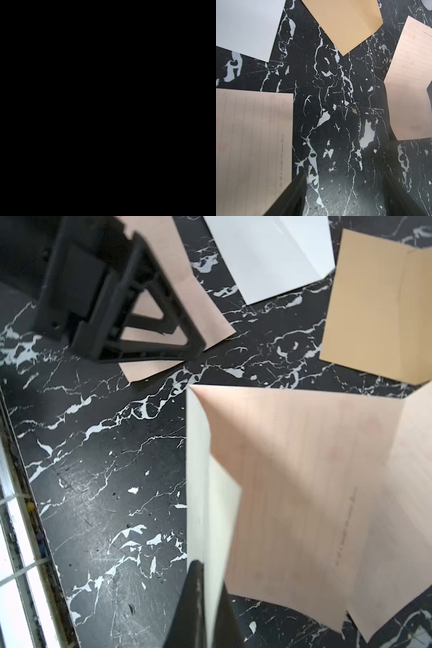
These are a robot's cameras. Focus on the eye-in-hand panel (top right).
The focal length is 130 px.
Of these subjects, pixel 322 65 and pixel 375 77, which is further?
pixel 375 77

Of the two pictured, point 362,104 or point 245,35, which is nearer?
point 245,35

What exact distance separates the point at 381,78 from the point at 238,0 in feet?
0.741

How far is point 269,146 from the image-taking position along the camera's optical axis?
0.150 metres

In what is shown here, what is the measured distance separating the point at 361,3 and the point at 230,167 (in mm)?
302

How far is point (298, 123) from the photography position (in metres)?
0.165

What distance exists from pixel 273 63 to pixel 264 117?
0.205 feet

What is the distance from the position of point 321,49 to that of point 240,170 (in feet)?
0.545

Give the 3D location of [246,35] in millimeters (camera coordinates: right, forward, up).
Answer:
(-87, 166, 79)

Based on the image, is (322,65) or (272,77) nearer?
(272,77)

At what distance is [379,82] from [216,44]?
226mm

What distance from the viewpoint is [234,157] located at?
0.459 ft

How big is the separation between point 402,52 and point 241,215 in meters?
0.287

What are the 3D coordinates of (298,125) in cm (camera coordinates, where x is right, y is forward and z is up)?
(-2.9, 16.5, -2.0)

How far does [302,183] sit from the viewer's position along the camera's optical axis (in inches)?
3.60

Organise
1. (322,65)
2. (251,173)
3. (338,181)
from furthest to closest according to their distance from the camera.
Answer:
(322,65)
(338,181)
(251,173)

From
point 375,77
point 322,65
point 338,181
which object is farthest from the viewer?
point 375,77

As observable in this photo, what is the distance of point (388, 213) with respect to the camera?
0.079 m

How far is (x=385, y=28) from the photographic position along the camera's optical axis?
10.51 inches

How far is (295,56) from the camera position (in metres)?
0.182

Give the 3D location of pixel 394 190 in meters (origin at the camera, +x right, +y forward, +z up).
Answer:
(0.040, 0.069, -0.044)

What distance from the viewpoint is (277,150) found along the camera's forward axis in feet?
0.495

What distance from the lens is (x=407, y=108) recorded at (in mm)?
233
